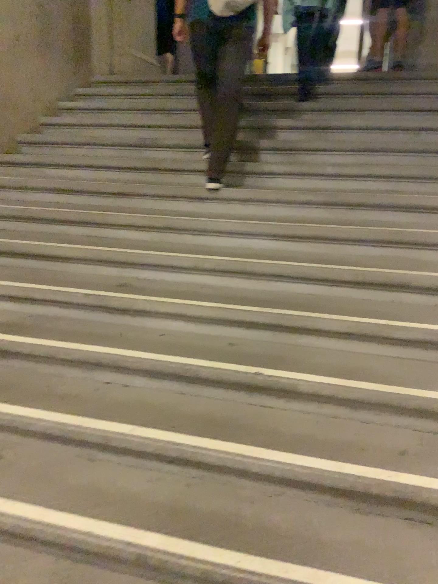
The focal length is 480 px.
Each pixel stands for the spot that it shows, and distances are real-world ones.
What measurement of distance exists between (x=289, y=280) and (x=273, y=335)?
1.24 ft

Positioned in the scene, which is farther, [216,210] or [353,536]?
[216,210]

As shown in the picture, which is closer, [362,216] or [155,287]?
[155,287]

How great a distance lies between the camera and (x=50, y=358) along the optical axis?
7.35 feet

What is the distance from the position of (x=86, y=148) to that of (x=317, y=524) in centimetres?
334

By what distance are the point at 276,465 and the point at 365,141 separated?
103 inches

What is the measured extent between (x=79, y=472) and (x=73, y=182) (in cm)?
231

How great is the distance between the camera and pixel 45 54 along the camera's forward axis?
4.23 m

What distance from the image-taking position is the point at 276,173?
130 inches

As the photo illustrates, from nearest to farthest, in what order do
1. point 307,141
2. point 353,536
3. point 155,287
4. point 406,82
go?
point 353,536 → point 155,287 → point 307,141 → point 406,82

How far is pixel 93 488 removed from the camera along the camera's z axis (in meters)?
1.70

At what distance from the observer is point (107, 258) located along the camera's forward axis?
2818 mm

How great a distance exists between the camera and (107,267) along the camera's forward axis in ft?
9.07

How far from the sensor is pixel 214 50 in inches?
113

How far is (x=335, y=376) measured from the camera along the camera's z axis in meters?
2.02

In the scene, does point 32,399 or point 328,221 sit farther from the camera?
point 328,221

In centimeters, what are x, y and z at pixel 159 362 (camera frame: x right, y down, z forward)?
(-25, 34, 210)

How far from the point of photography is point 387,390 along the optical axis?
1.85 metres

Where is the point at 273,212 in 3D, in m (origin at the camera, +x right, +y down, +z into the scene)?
(0.33, -0.44, 2.89)

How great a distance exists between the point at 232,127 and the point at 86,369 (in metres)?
1.85

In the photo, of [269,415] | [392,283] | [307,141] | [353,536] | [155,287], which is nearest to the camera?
[353,536]

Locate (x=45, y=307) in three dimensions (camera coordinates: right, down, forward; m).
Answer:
(-0.90, 0.12, 2.51)

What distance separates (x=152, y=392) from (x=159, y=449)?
0.31 metres
